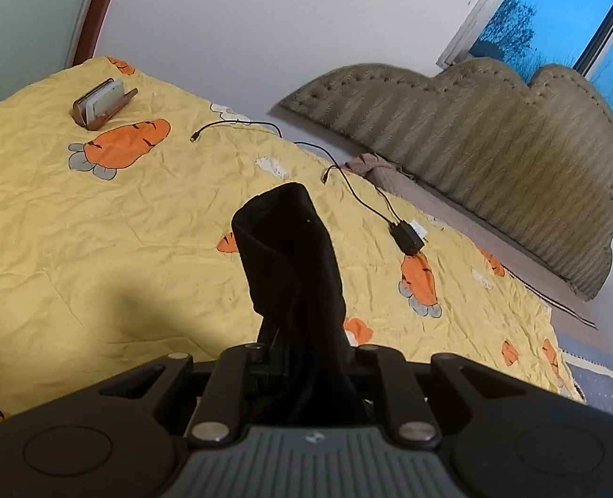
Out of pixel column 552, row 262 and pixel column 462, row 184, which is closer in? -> pixel column 462, row 184
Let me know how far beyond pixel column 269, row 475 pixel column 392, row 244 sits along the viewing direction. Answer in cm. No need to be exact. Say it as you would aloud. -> sixty-four centimetres
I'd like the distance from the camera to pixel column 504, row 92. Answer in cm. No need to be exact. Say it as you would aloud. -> one hundred centimetres
